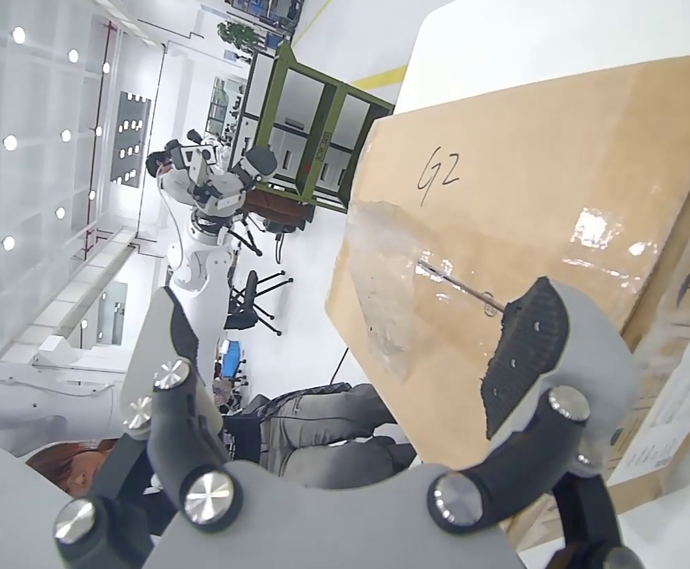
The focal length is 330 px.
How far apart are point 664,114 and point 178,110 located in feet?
21.909

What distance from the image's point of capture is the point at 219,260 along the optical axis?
58.5cm

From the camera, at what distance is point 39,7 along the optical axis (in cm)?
389.9

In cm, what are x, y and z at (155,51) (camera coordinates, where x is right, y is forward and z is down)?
(-321.7, 520.2, -392.1)

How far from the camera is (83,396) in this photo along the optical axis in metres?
0.478

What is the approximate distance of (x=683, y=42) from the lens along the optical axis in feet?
0.688

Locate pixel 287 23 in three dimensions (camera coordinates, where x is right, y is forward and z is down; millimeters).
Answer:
(-825, 4381, -3715)

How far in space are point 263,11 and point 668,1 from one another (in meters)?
5.646

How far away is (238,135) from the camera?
1799 millimetres

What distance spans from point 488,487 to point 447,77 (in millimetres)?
573

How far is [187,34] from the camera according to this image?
511.5cm

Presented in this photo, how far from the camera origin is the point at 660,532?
0.209 metres

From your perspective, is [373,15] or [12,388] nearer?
[12,388]

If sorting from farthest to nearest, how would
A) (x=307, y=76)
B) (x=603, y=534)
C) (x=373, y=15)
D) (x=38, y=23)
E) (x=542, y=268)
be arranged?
(x=38, y=23), (x=373, y=15), (x=307, y=76), (x=542, y=268), (x=603, y=534)

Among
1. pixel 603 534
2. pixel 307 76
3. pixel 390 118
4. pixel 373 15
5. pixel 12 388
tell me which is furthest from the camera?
pixel 373 15

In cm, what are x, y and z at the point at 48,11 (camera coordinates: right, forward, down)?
(-417.0, 404.2, -379.8)

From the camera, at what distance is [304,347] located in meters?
2.655

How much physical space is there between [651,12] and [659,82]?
0.243 meters

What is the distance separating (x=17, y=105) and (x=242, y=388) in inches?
188.49

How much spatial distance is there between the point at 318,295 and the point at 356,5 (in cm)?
250.3

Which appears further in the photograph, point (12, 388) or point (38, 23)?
point (38, 23)

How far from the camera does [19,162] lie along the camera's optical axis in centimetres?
424.1

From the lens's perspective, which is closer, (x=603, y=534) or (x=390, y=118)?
(x=603, y=534)
